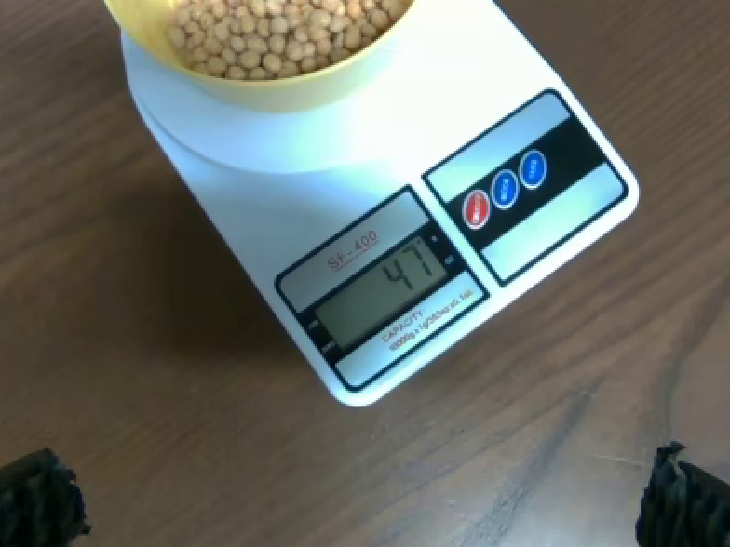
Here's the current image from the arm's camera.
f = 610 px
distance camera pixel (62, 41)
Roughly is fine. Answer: 292 mm
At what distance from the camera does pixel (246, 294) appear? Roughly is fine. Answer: 260 mm
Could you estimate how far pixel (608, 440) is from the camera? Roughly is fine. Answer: 240 mm
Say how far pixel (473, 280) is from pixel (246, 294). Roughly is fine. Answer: 96 mm
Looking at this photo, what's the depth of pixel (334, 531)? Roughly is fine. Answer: 238 mm
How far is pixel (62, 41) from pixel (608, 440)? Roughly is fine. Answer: 307 mm
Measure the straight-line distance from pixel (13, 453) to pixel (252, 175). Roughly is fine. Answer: 154 mm
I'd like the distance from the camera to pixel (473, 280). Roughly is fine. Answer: 242 mm
